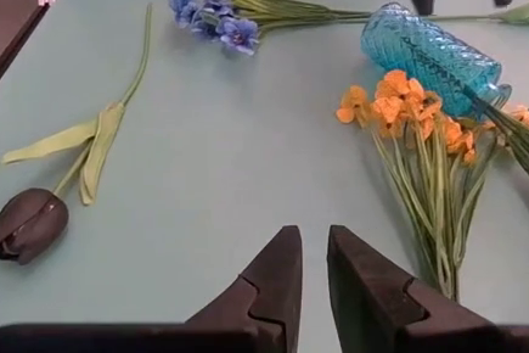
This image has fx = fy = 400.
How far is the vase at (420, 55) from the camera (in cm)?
34.9
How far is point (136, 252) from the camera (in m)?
0.246
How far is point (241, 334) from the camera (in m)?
0.036
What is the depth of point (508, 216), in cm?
27.5
